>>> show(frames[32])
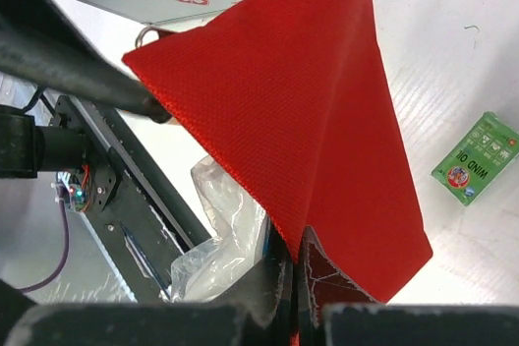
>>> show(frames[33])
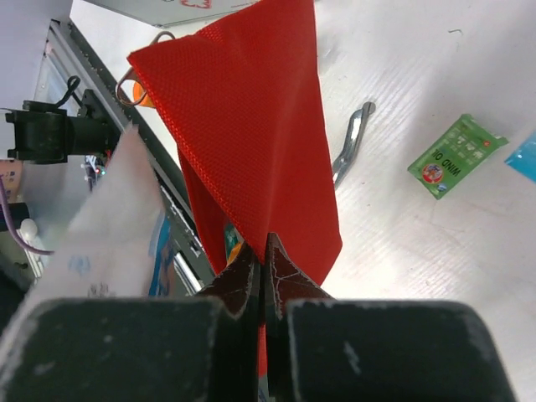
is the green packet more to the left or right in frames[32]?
right
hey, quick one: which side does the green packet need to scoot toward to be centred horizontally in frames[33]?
left
